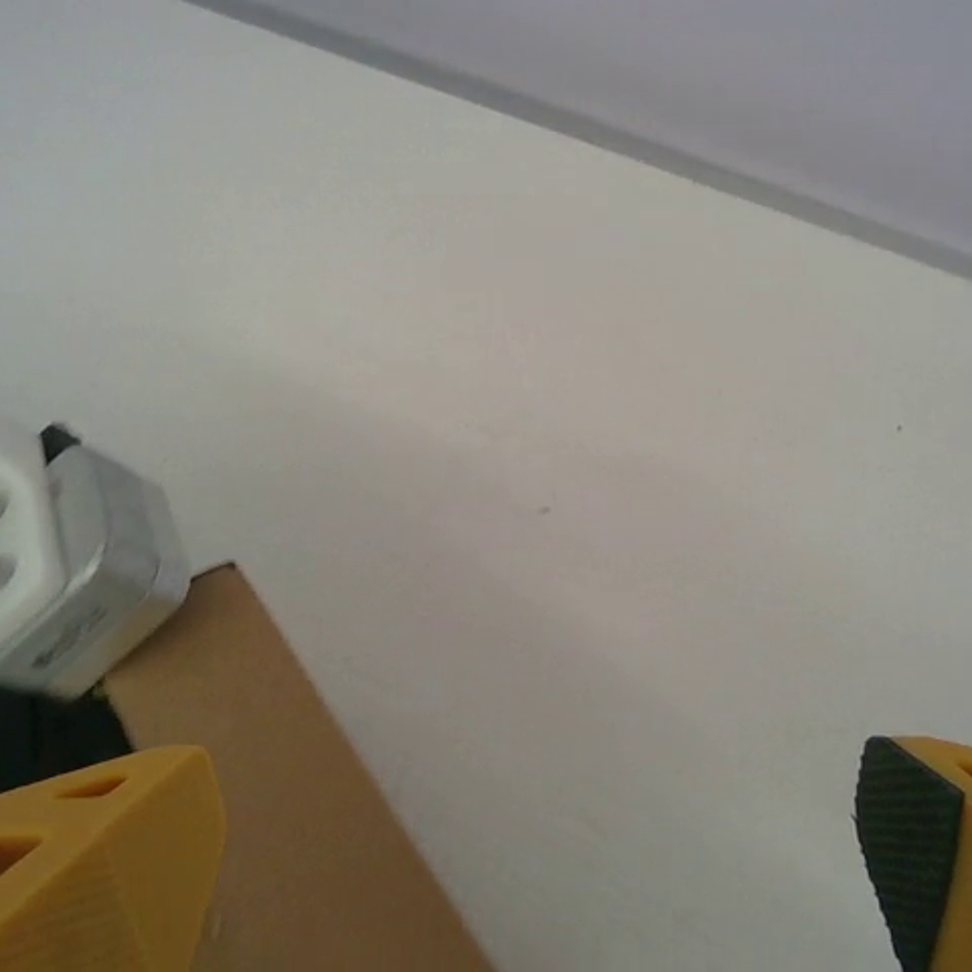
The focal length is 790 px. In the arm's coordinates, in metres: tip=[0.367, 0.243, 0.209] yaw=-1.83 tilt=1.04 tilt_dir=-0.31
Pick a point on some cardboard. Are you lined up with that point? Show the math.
Cardboard: pixel (325, 881)
Where the gripper would land, going straight down: (512, 919)
Error right in the image ≈ -0.040 m
Error up in the image ≈ -0.001 m
Image right, in the arm's axes = (cos(yaw), sin(yaw)) = (cos(-1.83), sin(-1.83)) = (-0.256, -0.967)
Image up, in the arm's axes = (-sin(yaw), cos(yaw)) = (0.967, -0.256)
Move = error right × image right + error up × image up = -0.040 × (-0.256, -0.967) + (-0.001) × (0.967, -0.256) = (0.009, 0.039) m
Goal = tip + move = (0.367, 0.243) + (0.009, 0.039) = (0.376, 0.282) m
Length of the move = √(0.009² + 0.039²) = 0.040 m
Lined up (within 0.02 m)? 0.040 ≥ 0.02, so no
